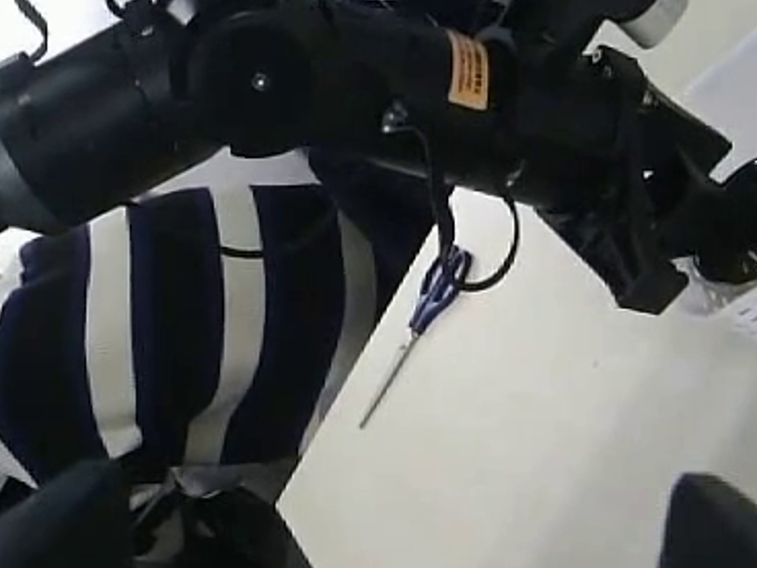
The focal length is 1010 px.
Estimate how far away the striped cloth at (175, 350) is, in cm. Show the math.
Real span ~ 36.6 cm
Opposite edges: (169, 195), (181, 466)
Span in the image = sqrt((181 - 169)**2 + (466 - 195)**2) = 271 px
Distance = focal length * real span / span in the image = 1010 * 36.6 / 271 = 136.4 cm
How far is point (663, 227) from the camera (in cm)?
44.4
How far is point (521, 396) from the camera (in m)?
0.67
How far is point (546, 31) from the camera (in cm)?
40.3
